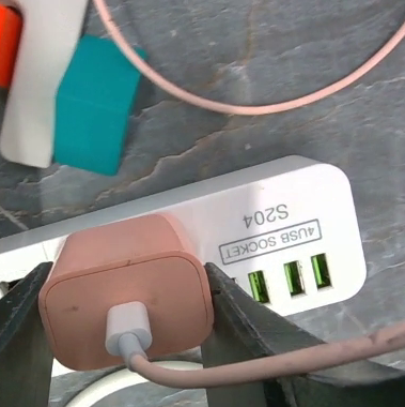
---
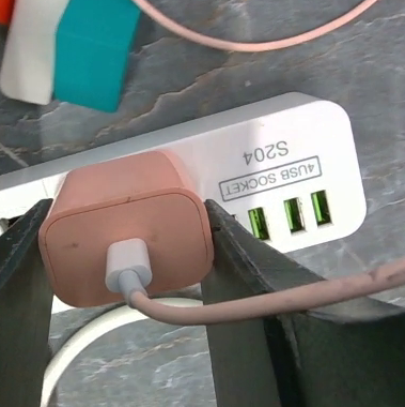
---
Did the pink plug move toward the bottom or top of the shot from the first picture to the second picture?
top

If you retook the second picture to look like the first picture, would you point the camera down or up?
up

